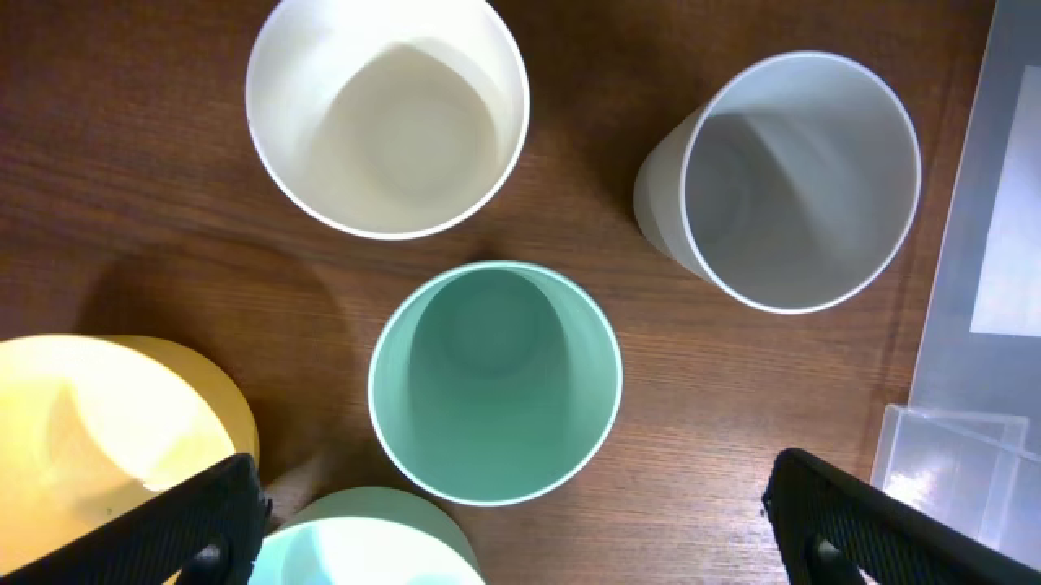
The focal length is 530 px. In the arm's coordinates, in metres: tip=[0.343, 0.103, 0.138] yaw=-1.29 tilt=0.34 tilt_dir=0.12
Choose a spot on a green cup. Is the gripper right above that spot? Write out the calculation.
Green cup: pixel (496, 368)
Where the gripper would land: (501, 330)
Offset right in the image ≈ -0.002 m
Offset up in the image ≈ -0.018 m
Image right, in the arm's axes = (cos(yaw), sin(yaw)) = (cos(-1.29), sin(-1.29)) = (0.277, -0.961)
Image up, in the arm's axes = (-sin(yaw), cos(yaw)) = (0.961, 0.277)
Move = offset right × image right + offset up × image up = -0.002 × (0.277, -0.961) + (-0.018) × (0.961, 0.277) = (-0.018, -0.003) m
Target = tip + move = (0.343, 0.103) + (-0.018, -0.003) = (0.325, 0.100) m
Distance to move = √((-0.018)² + (-0.003)²) = 0.018 m
Lined up (within 0.02 m)? 0.018 < 0.02, so yes
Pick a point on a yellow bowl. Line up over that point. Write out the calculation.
Yellow bowl: pixel (124, 413)
Where the gripper would land: (501, 330)
Offset right in the image ≈ -0.169 m
Offset up in the image ≈ -0.038 m
Image right, in the arm's axes = (cos(yaw), sin(yaw)) = (cos(-1.29), sin(-1.29)) = (0.277, -0.961)
Image up, in the arm's axes = (-sin(yaw), cos(yaw)) = (0.961, 0.277)
Move = offset right × image right + offset up × image up = -0.169 × (0.277, -0.961) + (-0.038) × (0.961, 0.277) = (-0.083, 0.152) m
Target = tip + move = (0.343, 0.103) + (-0.083, 0.152) = (0.260, 0.255) m
Distance to move = √((-0.083)² + 0.152²) = 0.173 m
Already lined up (within 0.02 m)? 0.173 ≥ 0.02, so no
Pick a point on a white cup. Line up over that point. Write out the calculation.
White cup: pixel (778, 181)
Where the gripper would land: (501, 330)
Offset right in the image ≈ 0.115 m
Offset up in the image ≈ 0.067 m
Image right, in the arm's axes = (cos(yaw), sin(yaw)) = (cos(-1.29), sin(-1.29)) = (0.277, -0.961)
Image up, in the arm's axes = (-sin(yaw), cos(yaw)) = (0.961, 0.277)
Move = offset right × image right + offset up × image up = 0.115 × (0.277, -0.961) + 0.067 × (0.961, 0.277) = (0.096, -0.092) m
Target = tip + move = (0.343, 0.103) + (0.096, -0.092) = (0.439, 0.011) m
Distance to move = √(0.096² + (-0.092)²) = 0.133 m
Already lined up (within 0.02 m)? 0.133 ≥ 0.02, so no
